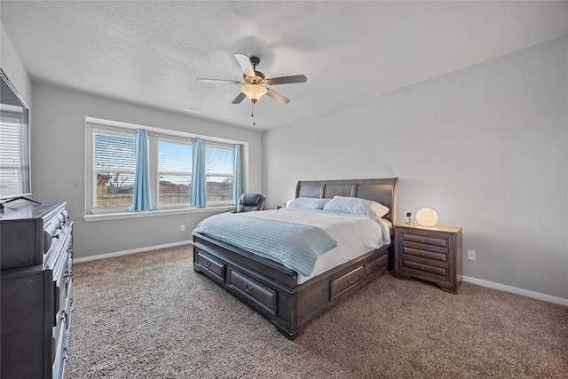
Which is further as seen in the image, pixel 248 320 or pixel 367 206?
pixel 367 206

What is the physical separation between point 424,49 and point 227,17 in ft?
6.91

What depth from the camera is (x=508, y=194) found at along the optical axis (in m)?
2.63

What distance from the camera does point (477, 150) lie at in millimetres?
2832

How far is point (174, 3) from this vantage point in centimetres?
186

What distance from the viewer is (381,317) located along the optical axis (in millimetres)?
2107

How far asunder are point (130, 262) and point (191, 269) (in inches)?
44.4

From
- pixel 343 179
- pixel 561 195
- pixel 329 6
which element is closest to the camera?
pixel 329 6

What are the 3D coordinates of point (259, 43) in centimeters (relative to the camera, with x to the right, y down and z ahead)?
(-25, -151, 234)

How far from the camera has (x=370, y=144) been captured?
3.88 m

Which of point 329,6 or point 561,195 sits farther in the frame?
point 561,195

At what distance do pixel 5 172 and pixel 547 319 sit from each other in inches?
182

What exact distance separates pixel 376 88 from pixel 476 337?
126 inches

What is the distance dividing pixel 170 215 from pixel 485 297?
5.04 metres

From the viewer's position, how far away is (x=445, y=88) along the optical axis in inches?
121

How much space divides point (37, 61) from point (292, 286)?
3.87 m

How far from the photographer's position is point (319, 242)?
6.69 ft

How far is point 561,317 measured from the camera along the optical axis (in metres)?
2.08

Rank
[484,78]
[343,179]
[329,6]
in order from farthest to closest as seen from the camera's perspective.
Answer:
1. [343,179]
2. [484,78]
3. [329,6]

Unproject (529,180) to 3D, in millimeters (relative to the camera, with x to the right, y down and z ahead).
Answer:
(2726, -99, 2500)

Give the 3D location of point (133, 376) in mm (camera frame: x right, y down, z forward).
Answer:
(-975, 1214, 1459)

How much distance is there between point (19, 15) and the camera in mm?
1969

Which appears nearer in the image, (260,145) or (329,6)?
(329,6)
